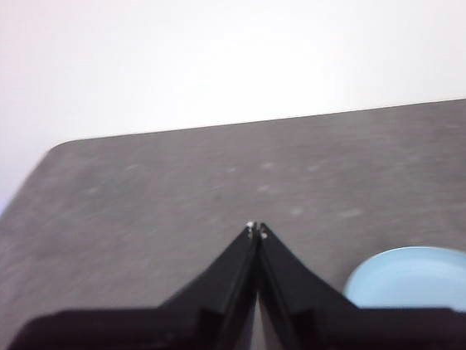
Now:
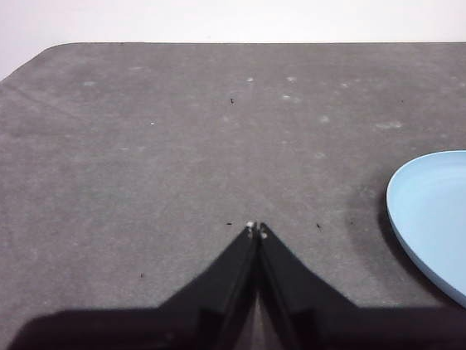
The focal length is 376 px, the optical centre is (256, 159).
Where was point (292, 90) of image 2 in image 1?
[268, 180]
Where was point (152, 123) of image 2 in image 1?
[151, 232]
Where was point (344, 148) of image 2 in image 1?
[313, 243]
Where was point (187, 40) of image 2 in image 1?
[174, 127]
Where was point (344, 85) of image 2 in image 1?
[312, 169]
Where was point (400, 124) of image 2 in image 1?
[360, 212]
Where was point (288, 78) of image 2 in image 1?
[265, 165]
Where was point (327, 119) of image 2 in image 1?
[299, 211]
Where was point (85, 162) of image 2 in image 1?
[100, 282]
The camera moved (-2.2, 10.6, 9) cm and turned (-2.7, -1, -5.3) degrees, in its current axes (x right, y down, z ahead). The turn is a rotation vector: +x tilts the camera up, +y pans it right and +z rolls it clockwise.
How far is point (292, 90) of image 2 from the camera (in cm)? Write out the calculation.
Same point in image 1: (268, 180)
Lens distortion: small
Corrected for the turn = (268, 180) rotated by (2.7, 1, 5.3) degrees = (273, 164)
Shift in y = 164 - 90 = 74 px
Pixels from centre = 164 - 159 = 5 px
Depth = (focal length * move down - pixels from centre * move ahead) / shift = (376 * 10.6 - 5 * 9) / 74 = (3985.6 - 45) / 74 = 3940.6 / 74 = 53.3 cm
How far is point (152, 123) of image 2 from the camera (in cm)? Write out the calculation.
Same point in image 1: (151, 232)
Lens distortion: small
Corrected for the turn = (151, 232) rotated by (2.7, 1, 5.3) degrees = (153, 204)
Shift in y = 204 - 123 = 81 px
Pixels from centre = 204 - 159 = 45 px
Depth = (focal length * move down - pixels from centre * move ahead) / shift = (376 * 10.6 - 45 * 9) / 81 = (3985.6 - 405) / 81 = 3580.6 / 81 = 44.2 cm
